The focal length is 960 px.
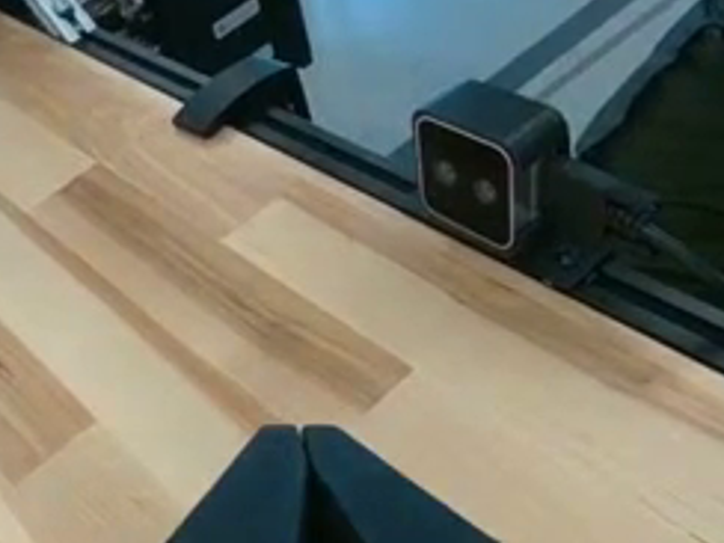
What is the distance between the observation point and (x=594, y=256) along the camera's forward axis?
1.124ft

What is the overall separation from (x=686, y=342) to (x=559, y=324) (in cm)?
3.9

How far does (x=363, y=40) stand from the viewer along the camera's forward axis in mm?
2089

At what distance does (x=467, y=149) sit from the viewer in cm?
33.0

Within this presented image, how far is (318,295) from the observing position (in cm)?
36.5

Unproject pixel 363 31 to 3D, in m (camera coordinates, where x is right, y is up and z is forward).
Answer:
(-0.006, 0.518, 2.120)

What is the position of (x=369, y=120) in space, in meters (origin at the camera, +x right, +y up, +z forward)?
(0.006, 0.288, 1.871)

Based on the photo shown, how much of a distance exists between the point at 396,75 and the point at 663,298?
168.4cm

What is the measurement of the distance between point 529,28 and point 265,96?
161.0 centimetres

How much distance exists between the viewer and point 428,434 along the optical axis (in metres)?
0.31

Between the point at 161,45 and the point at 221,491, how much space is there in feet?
2.26

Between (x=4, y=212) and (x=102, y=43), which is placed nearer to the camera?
(x=4, y=212)

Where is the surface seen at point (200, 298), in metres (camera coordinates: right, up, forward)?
(-0.065, -0.011, 0.378)

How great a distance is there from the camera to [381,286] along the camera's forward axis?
0.36m

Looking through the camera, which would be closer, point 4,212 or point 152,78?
point 4,212

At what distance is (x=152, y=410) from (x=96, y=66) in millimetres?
267

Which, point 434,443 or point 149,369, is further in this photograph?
point 149,369

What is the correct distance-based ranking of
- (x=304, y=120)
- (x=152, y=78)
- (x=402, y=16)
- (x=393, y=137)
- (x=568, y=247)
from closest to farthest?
(x=568, y=247), (x=304, y=120), (x=152, y=78), (x=393, y=137), (x=402, y=16)

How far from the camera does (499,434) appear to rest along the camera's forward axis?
0.30m

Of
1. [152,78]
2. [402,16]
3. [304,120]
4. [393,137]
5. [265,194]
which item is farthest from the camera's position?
[402,16]

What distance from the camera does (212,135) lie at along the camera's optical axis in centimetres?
45.7

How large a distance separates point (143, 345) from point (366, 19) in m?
1.88

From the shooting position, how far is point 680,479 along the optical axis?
281 millimetres
